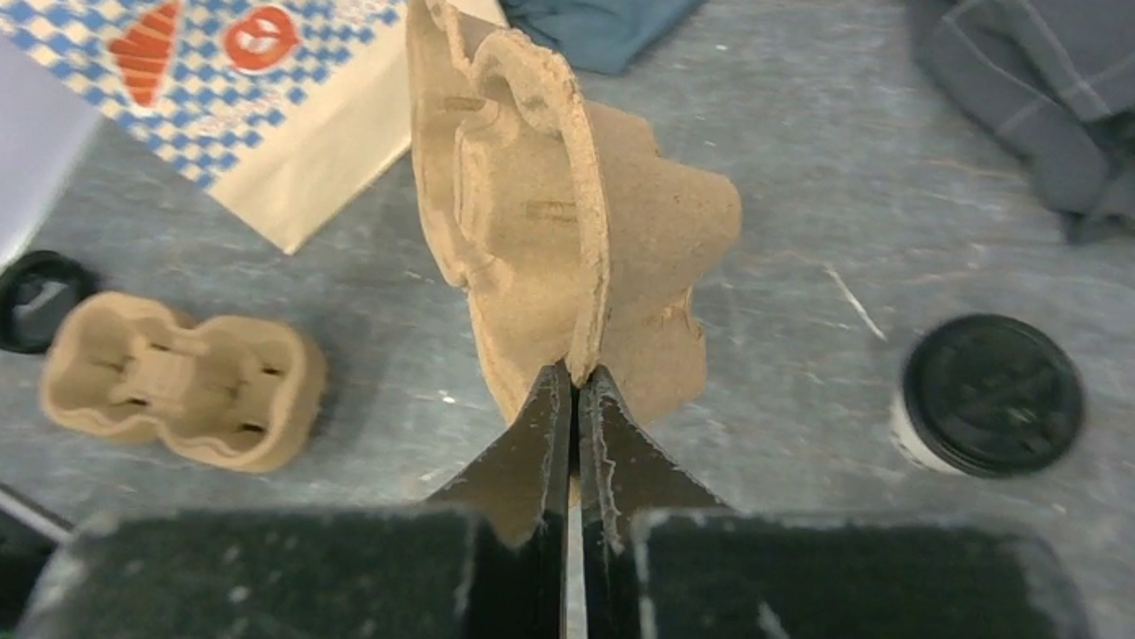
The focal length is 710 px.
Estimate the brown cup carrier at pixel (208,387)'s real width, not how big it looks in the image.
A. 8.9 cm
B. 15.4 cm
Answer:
A
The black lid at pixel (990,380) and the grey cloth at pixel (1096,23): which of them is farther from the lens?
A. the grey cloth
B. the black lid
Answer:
A
